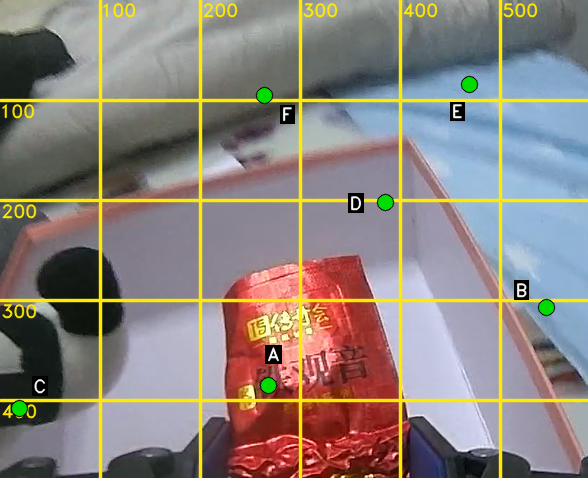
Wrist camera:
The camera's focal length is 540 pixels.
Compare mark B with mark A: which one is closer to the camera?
Mark A.
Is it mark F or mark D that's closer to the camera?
Mark D.
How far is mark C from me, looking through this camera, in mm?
About 161 millimetres.
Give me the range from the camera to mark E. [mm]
About 696 millimetres.
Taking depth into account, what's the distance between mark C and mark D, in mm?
About 309 millimetres.
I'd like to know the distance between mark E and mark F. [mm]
About 282 millimetres.
